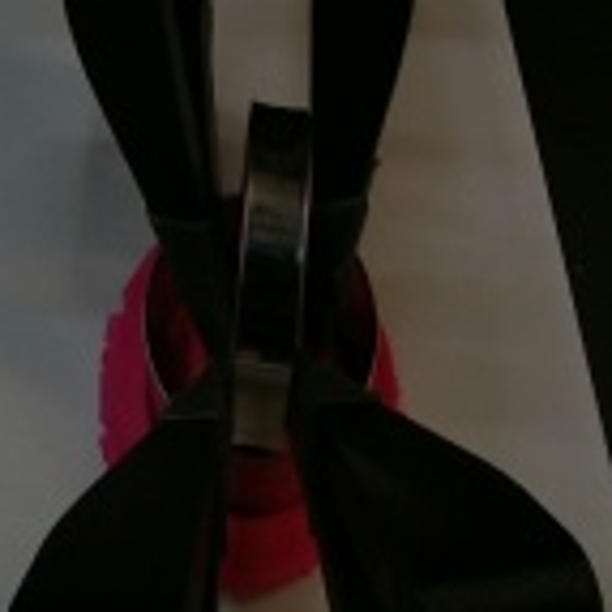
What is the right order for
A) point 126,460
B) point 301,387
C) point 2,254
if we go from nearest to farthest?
point 126,460 < point 301,387 < point 2,254

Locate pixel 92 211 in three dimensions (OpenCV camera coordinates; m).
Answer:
(-0.059, -0.020, 0.181)

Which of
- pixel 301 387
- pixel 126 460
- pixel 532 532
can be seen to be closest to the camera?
pixel 532 532

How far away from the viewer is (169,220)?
0.14 meters

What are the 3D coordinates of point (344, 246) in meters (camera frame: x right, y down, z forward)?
(0.008, -0.010, 0.147)

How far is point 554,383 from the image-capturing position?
0.609 feet

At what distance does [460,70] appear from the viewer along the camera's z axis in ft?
0.72

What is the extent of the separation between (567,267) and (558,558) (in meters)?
0.13

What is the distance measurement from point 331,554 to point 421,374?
2.62 inches

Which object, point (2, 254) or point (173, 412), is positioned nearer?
point (173, 412)

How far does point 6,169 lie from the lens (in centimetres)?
18.2

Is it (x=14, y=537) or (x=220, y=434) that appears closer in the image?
(x=220, y=434)

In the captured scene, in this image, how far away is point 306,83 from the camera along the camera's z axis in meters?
0.21

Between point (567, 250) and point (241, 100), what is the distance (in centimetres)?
10.2

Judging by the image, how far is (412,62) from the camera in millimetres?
219

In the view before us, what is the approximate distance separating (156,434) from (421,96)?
0.13 metres

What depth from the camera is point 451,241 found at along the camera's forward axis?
19.6cm

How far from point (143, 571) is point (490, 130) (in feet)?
0.55

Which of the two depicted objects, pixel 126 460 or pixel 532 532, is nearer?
pixel 532 532

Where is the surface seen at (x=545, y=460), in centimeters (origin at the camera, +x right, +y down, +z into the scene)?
(6.2, 3.0, 17.7)

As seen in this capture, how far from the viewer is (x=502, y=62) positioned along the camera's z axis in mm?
225

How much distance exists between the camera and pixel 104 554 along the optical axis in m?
0.08

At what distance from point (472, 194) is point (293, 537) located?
97mm
